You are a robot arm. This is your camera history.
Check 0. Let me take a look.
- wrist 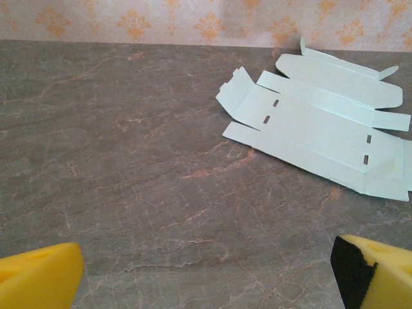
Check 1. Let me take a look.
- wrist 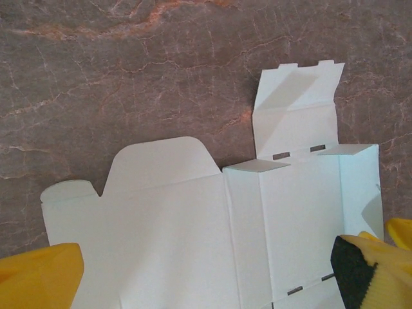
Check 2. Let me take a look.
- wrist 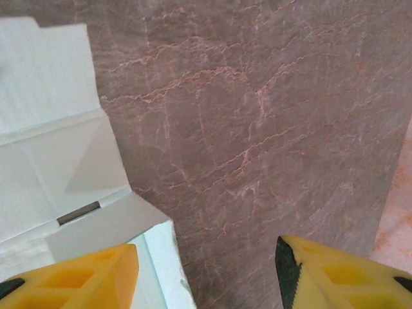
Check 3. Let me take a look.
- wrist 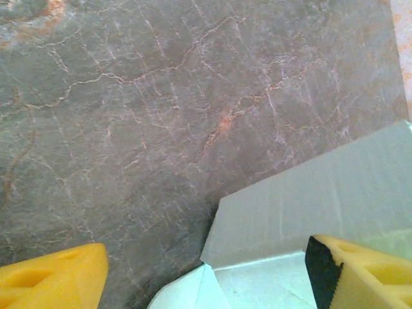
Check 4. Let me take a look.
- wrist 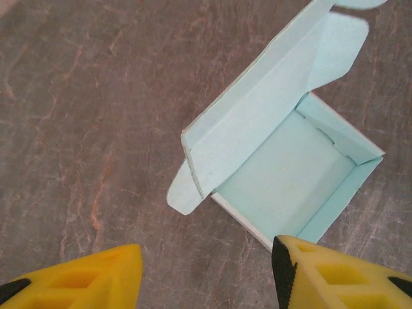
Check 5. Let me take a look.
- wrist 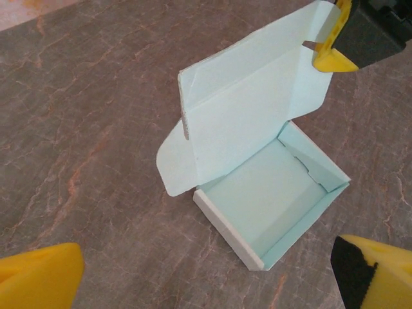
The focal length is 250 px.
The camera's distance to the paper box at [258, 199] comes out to 31.0 centimeters.
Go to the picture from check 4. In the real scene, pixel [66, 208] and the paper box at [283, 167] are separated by 25.4 centimeters, point to point.
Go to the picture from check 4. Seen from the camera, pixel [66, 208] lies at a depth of 28.6 centimeters.
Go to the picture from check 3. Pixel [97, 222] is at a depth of 11.7 centimeters.
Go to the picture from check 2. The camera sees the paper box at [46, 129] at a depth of 10.9 centimeters.
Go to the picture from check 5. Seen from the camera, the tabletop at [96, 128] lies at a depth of 32.7 centimeters.
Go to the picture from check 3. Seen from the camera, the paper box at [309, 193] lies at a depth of 11.3 centimeters.
